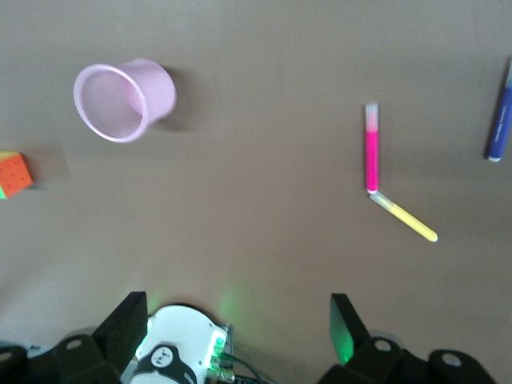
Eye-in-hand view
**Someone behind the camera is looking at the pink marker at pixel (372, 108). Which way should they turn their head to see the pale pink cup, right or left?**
left

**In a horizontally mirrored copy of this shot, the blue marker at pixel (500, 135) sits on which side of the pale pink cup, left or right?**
left

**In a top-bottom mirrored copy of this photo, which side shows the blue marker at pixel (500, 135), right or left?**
right

